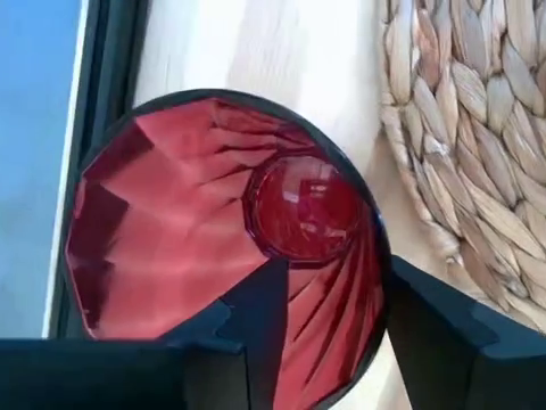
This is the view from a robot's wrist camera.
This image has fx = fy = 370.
> So how far away from us is the surface at (x=427, y=240) in this picture?
Around 20.1 cm.
> Judge whether the surface at (x=14, y=289) lies more than 44 cm away from the camera.
No.
> What is the depth value of the surface at (x=411, y=178)?
Around 19.9 cm.
> Is the surface at (x=495, y=246) set back farther from the camera than the surface at (x=47, y=220)?
No.
> Please tell me the depth of the surface at (x=314, y=80) as seen from the camera.
Around 20.8 cm.
